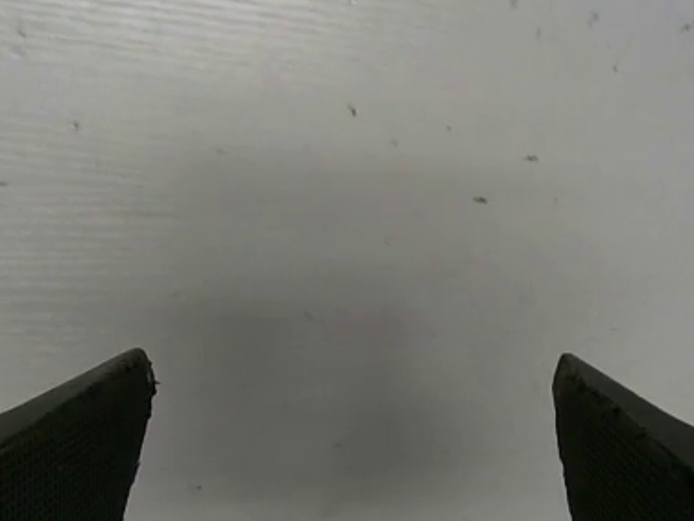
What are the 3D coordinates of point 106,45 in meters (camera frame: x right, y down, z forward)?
(-0.069, -0.061, 0.212)

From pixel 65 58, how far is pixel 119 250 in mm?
57

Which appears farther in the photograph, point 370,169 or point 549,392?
point 549,392

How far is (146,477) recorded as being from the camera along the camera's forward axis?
9.68 inches

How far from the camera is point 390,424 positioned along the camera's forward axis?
0.256 meters

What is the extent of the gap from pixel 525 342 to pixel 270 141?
4.49 inches

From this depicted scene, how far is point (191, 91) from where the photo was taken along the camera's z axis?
219mm

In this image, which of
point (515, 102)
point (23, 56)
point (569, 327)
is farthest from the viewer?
point (569, 327)

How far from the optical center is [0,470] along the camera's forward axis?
92 mm

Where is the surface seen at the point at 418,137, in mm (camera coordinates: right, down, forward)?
(23, -39, 233)

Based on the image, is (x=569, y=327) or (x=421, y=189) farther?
(x=569, y=327)

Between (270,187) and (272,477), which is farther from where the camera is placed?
(272,477)

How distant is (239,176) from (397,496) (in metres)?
0.130

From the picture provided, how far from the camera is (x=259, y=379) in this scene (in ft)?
0.800

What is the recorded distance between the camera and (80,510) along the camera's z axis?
116mm

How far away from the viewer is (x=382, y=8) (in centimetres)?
22.2

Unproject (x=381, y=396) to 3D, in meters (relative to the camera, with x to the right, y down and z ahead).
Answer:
(0.012, 0.048, 0.253)

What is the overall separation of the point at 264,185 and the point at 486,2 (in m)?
0.089

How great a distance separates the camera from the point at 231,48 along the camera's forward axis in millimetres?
217

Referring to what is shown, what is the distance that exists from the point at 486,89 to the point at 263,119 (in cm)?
7.2

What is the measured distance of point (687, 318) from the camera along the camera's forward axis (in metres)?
0.266

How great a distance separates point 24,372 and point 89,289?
0.112 feet

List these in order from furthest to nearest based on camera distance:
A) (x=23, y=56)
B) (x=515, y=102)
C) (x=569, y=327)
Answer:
(x=569, y=327)
(x=515, y=102)
(x=23, y=56)
